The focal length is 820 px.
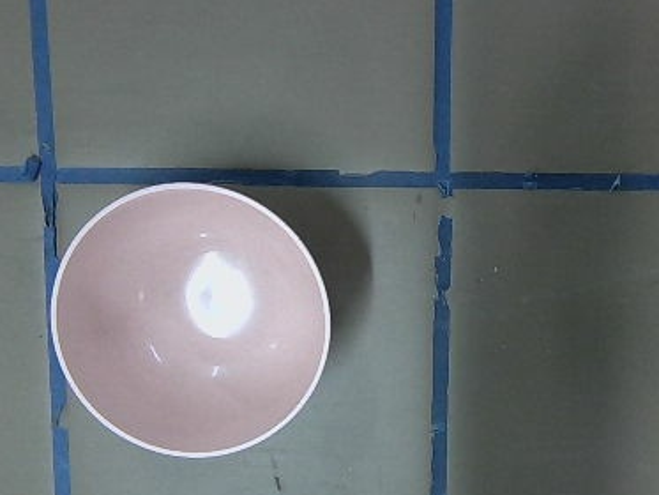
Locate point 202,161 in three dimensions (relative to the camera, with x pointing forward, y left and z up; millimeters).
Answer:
(502, 75, 51)

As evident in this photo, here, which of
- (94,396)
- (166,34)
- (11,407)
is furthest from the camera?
(11,407)

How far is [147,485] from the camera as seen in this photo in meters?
0.531

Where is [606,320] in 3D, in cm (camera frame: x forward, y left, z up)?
(48.6, -17.0, -4.5)

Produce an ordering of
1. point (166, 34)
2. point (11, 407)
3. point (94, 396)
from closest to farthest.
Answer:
point (94, 396) → point (166, 34) → point (11, 407)

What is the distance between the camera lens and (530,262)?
487 millimetres

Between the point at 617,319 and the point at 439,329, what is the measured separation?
0.360 ft

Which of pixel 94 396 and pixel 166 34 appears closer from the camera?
pixel 94 396

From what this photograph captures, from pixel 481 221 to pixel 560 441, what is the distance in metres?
0.147

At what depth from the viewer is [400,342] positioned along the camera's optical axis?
0.502m

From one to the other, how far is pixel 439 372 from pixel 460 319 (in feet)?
0.118

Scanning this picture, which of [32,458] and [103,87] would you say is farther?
[32,458]

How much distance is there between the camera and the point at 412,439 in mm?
508

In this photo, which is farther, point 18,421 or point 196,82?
point 18,421

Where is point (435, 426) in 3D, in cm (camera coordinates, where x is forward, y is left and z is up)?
(50.6, -6.6, -11.2)

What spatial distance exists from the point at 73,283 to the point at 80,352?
0.039m

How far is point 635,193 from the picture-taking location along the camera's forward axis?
1.558ft

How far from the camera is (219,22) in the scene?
1.609ft

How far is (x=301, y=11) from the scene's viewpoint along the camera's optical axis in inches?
19.06

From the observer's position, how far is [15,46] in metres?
0.505

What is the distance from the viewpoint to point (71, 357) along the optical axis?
45.8cm

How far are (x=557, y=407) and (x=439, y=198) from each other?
15.0cm

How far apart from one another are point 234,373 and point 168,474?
0.277 feet
